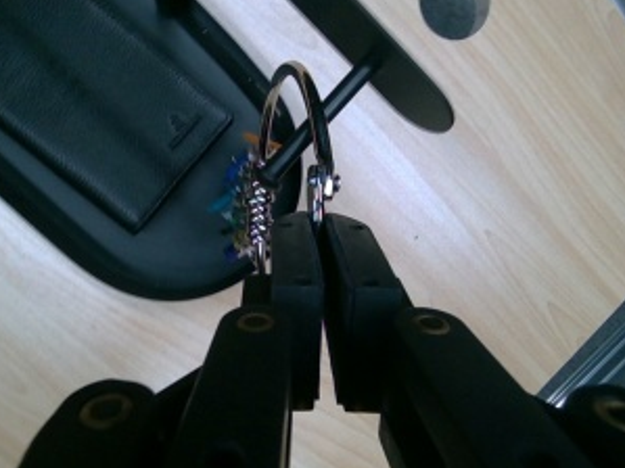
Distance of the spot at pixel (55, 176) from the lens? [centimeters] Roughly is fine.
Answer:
26 centimeters
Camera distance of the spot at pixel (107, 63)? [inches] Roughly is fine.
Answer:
10 inches
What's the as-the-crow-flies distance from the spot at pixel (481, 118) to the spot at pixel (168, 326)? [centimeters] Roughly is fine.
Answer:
25 centimeters
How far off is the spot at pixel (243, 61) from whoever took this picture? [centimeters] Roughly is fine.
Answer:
27 centimeters
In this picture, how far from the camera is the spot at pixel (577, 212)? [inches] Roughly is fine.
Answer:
13 inches
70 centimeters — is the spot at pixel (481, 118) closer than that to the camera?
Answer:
Yes
